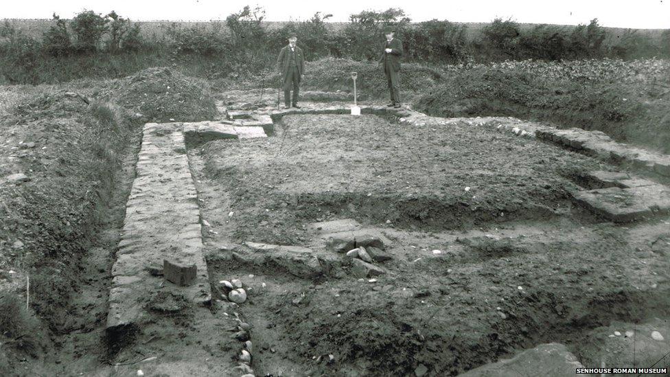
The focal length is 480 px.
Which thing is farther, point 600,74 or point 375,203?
point 600,74

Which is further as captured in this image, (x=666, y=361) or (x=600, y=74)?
(x=600, y=74)

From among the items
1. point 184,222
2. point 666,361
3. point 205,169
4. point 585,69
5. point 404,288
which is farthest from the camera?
point 585,69

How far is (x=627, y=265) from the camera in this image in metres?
3.62

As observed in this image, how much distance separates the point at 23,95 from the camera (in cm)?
1028

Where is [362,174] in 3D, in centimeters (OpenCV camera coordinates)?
(33, -16, 572)

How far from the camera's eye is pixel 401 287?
3.30 metres

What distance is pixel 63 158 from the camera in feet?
18.0

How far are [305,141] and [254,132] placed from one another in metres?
1.35

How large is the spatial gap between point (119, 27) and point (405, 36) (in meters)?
11.1

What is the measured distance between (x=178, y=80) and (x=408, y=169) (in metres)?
7.16

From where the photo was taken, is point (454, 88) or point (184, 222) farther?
point (454, 88)

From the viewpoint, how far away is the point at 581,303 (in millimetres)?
3150

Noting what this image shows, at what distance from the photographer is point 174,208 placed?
15.4 feet

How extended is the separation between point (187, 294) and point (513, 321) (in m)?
2.07

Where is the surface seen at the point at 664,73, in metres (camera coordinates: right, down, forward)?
(6.40, -2.23, 9.41)

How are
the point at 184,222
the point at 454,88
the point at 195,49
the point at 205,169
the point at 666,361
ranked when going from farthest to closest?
the point at 195,49 → the point at 454,88 → the point at 205,169 → the point at 184,222 → the point at 666,361

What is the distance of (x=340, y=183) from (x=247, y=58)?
49.7 feet

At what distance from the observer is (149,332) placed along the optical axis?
112 inches

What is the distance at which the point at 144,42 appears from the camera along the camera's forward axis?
1817 centimetres

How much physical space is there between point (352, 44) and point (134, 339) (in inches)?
749

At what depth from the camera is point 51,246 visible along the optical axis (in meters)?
3.74

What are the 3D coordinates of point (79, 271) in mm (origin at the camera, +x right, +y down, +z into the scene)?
(-1998, 649, 3779)
